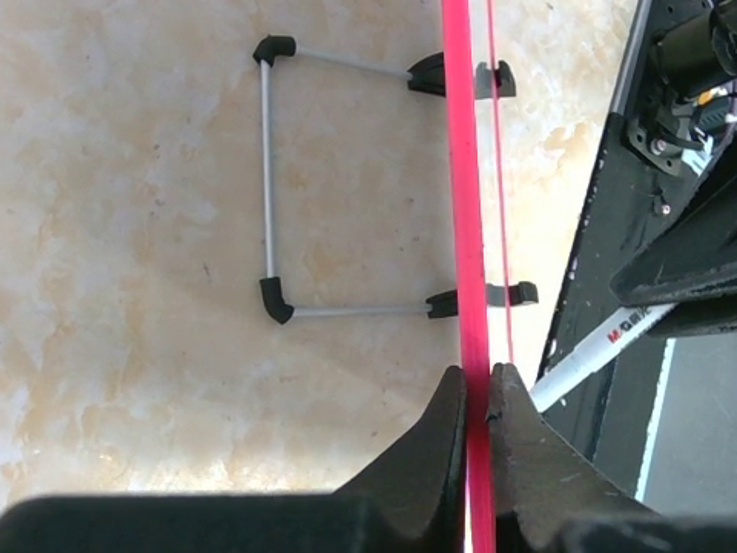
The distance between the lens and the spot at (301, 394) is 37.2 centimetres.
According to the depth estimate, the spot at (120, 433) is 32.9 centimetres from the camera.
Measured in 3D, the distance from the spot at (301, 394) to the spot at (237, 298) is 6.2 centimetres.
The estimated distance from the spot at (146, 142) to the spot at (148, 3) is 7.2 centimetres.
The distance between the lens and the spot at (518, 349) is 44.9 centimetres.
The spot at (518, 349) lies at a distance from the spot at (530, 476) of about 37.9 centimetres.
